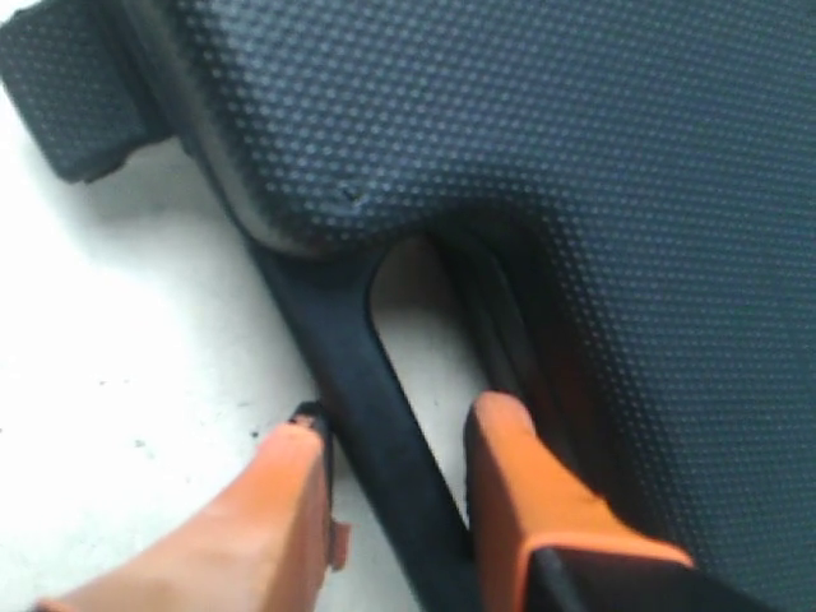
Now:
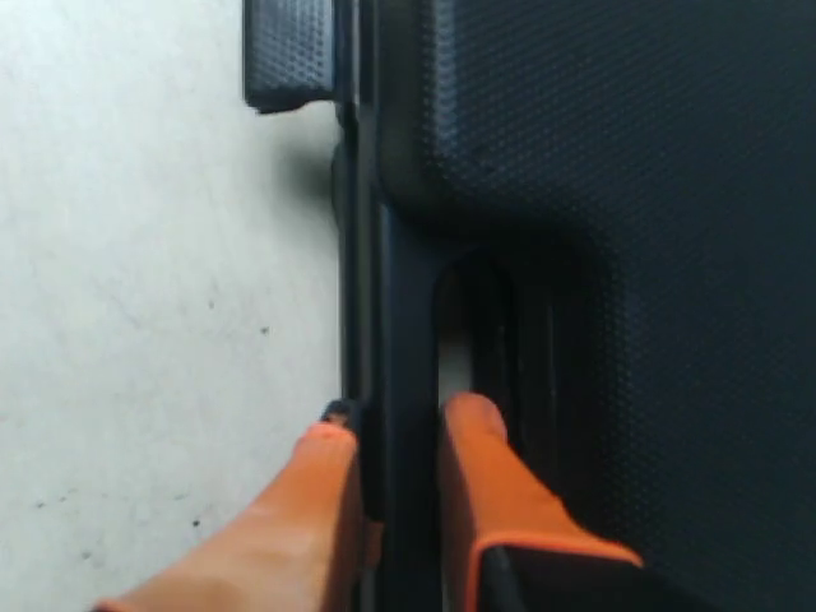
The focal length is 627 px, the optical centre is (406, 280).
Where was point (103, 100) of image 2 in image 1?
out of view
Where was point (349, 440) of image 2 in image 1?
on the gripper
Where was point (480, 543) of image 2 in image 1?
on the gripper
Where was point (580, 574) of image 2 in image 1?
on the gripper
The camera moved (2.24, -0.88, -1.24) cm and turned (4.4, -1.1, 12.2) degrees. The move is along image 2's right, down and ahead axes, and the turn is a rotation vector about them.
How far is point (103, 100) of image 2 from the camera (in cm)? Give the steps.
Same point in image 1: out of view, so can't triangulate
Depth ≈ 15.2 cm
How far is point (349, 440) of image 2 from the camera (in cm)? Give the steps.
Same point in image 1: it moves with the camera, so can't triangulate
Depth ≈ 9.8 cm
